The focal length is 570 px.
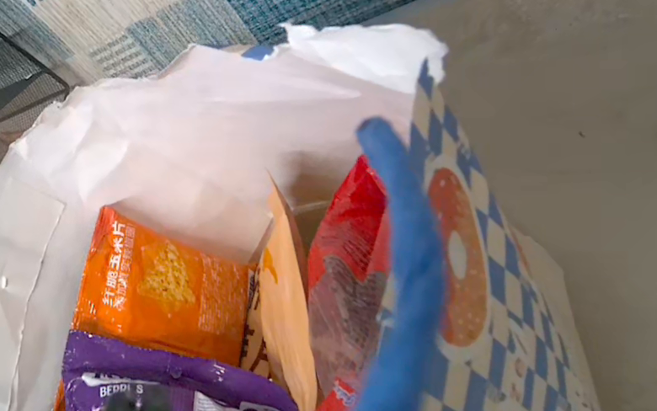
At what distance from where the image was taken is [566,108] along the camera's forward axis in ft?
1.584

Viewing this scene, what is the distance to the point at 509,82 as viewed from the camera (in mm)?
509

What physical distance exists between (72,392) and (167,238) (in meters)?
0.103

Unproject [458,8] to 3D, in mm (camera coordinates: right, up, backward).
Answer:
(111, 169, -563)

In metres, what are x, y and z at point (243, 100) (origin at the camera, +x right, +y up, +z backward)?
(-0.042, 0.049, -0.287)

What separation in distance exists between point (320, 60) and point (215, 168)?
116mm

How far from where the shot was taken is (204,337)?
37.9 cm

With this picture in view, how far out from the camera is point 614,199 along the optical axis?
44.4 centimetres

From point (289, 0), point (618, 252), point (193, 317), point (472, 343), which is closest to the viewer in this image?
point (472, 343)

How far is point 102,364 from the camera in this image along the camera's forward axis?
1.028ft

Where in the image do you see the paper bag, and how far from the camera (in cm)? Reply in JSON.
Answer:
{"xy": [498, 392], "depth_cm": 21.7}

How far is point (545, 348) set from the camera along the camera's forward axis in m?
0.267

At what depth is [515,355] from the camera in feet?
0.766

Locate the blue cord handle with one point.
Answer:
(408, 301)

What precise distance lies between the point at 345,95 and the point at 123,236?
0.531ft

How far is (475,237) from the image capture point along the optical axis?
0.698ft

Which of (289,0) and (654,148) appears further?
(289,0)

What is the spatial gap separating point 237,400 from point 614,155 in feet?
0.956

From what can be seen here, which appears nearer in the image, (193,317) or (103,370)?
(103,370)
